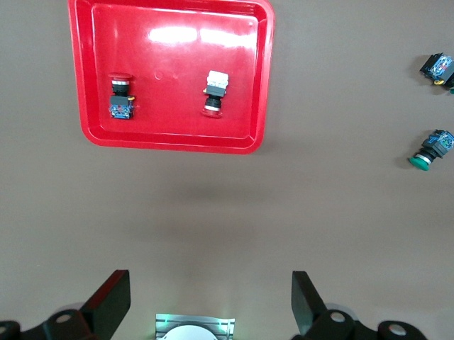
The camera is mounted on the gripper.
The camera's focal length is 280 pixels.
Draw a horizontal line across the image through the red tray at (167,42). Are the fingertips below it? yes
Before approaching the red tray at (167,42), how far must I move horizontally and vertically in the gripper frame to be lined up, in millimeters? left 98 / up 262
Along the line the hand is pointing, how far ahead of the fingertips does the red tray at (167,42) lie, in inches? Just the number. 13
